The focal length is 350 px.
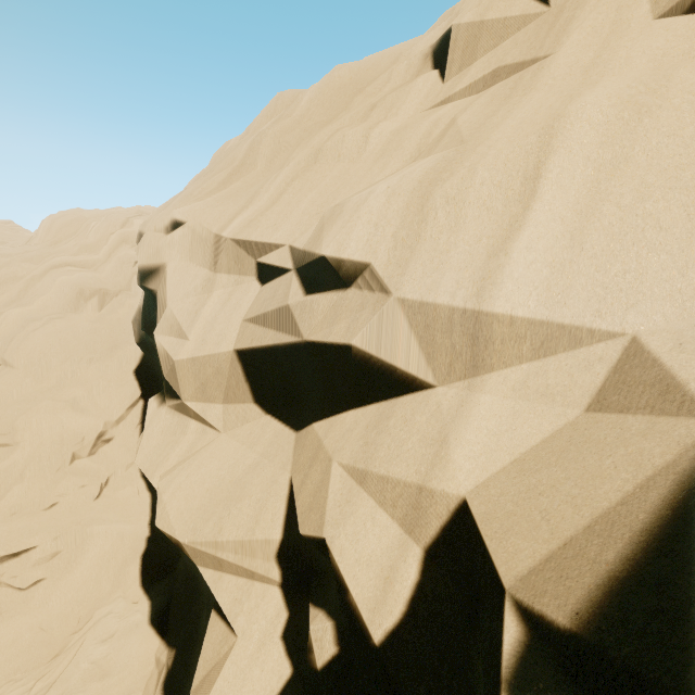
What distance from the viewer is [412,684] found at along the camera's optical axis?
1744 mm

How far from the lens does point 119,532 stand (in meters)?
12.0

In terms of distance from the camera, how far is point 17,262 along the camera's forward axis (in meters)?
14.5

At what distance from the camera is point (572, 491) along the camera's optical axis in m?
1.50

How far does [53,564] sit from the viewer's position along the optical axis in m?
11.3

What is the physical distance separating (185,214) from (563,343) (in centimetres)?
584

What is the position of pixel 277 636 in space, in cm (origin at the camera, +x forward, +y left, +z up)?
(296, 60, -246)

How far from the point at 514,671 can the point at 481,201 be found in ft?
8.52

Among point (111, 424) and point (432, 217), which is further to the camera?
point (111, 424)

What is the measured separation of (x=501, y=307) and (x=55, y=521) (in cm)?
1518

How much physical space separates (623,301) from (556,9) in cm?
412

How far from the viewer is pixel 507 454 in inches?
76.6

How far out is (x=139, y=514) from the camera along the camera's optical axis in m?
12.8

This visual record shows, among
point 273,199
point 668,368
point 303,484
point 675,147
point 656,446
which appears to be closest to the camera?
point 656,446

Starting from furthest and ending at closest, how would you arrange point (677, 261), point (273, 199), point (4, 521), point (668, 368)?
point (4, 521)
point (273, 199)
point (677, 261)
point (668, 368)

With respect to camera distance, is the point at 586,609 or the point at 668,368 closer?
the point at 586,609

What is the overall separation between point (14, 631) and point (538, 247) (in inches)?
656

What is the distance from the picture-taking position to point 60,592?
1123 cm

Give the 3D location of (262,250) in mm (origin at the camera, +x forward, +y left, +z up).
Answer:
(4508, 1106, 1261)

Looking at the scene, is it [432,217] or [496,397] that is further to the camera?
[432,217]

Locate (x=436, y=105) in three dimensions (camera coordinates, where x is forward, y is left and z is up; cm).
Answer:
(461, -117, 321)

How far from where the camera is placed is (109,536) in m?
11.9

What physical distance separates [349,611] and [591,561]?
1600 millimetres
